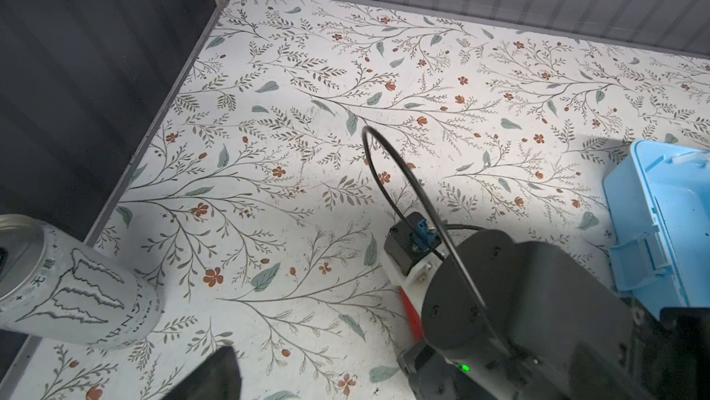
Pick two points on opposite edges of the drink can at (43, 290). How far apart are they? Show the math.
Physical size ≈ 6.6 cm
Opposite edges: (34, 335), (57, 227)
Size in pixels = sqrt((57 - 34)^2 + (335 - 227)^2) = 110 px
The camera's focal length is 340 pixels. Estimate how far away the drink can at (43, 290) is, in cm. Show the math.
Distance from the camera = focal length * physical size / size in pixels = 340 * 6.6 / 110 = 20.4 cm
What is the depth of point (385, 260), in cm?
26.0
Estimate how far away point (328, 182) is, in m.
0.408
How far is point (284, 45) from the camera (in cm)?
51.8
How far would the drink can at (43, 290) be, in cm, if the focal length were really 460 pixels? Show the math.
Distance from the camera = focal length * physical size / size in pixels = 460 * 6.6 / 110 = 27.6 cm
